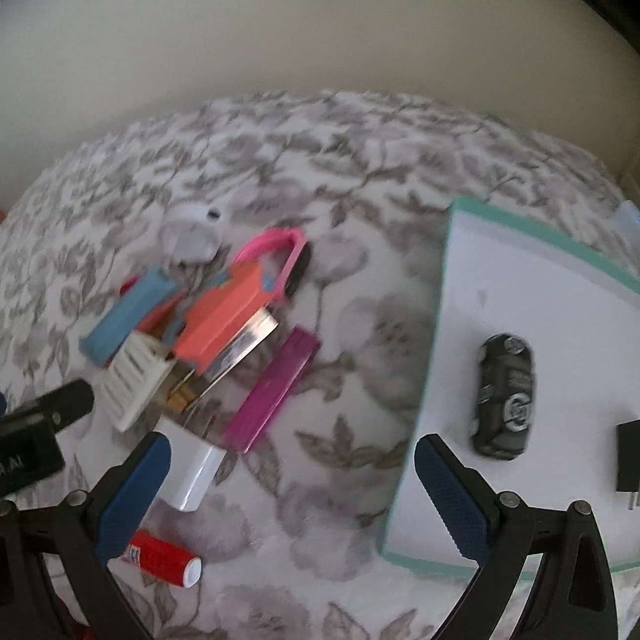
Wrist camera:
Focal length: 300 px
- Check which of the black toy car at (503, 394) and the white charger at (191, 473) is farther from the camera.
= white charger
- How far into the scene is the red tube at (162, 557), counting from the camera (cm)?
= 13.4
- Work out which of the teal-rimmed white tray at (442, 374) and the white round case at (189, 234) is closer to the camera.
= teal-rimmed white tray
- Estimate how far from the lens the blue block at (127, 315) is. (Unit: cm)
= 15.0
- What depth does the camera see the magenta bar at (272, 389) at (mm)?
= 174
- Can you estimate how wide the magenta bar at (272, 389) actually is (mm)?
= 19
